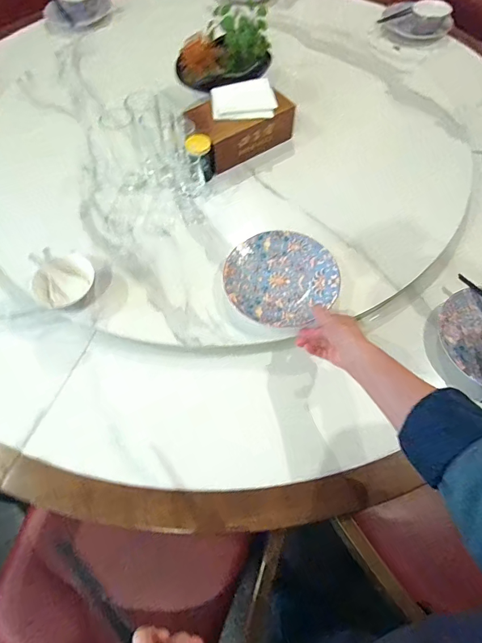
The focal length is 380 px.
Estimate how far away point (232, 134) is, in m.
0.818
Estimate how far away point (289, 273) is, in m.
0.685
